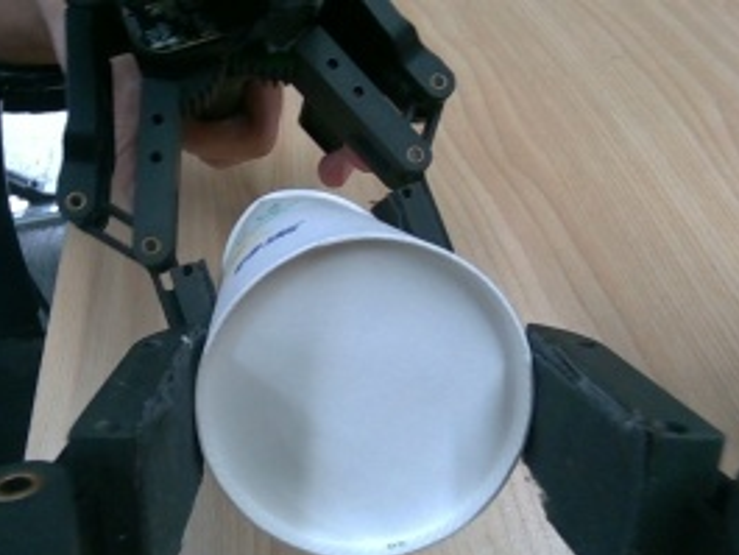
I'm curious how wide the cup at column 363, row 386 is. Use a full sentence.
The width of the cup at column 363, row 386 is 50 mm.
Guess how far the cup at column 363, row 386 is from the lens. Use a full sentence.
The cup at column 363, row 386 has a depth from the camera of 90 mm.
